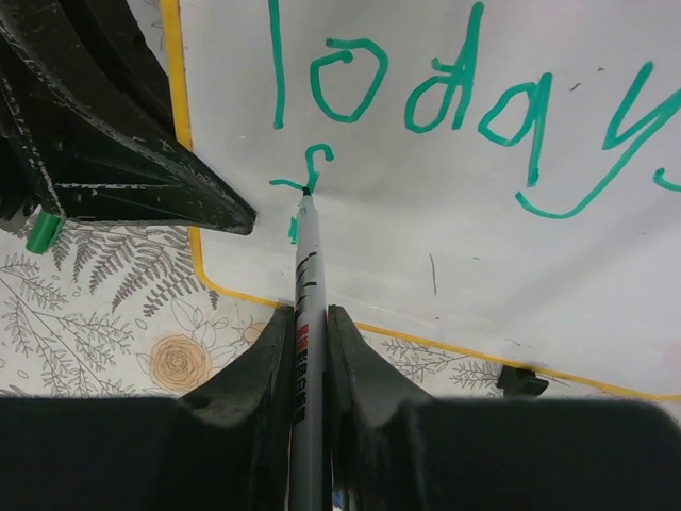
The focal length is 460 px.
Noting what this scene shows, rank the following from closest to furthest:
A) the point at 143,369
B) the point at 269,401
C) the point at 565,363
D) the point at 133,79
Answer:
1. the point at 269,401
2. the point at 133,79
3. the point at 565,363
4. the point at 143,369

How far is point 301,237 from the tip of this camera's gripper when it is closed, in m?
0.031

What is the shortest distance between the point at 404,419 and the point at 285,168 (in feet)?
0.487

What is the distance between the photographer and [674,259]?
18.8 centimetres

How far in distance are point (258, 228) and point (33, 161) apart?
0.092 m

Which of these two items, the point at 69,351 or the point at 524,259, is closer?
the point at 524,259

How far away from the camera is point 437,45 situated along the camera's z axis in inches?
5.12

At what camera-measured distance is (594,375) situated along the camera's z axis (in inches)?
11.03

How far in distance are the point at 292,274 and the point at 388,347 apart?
0.092 metres

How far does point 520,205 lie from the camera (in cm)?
17.5

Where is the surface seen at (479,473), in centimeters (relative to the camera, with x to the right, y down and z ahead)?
(0.9, 1.4, 3.1)

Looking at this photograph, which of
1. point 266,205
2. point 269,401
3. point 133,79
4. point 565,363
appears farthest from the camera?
point 565,363

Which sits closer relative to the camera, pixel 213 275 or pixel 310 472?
pixel 310 472

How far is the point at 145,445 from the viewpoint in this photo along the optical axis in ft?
0.102

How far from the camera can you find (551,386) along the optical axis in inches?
11.75

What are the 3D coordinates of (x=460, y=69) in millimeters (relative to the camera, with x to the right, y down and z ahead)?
(34, -54, 135)

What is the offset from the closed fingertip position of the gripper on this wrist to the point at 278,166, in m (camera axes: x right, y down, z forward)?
(-0.015, -0.054, 0.027)

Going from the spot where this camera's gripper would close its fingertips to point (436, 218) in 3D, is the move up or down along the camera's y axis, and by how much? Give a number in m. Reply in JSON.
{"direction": "up", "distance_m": 0.035}

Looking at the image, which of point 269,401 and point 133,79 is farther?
point 133,79

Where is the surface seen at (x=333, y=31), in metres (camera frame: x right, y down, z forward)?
(-0.002, -0.063, 0.129)

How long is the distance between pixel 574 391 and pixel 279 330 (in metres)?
0.251

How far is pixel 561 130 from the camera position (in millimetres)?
147

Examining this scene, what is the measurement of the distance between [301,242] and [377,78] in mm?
59

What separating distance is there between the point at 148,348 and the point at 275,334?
0.213 metres

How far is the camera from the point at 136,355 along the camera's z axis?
0.295 meters

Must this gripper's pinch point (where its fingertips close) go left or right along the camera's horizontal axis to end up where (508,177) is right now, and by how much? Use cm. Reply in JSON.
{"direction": "right", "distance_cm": 6.8}

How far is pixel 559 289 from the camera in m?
0.215
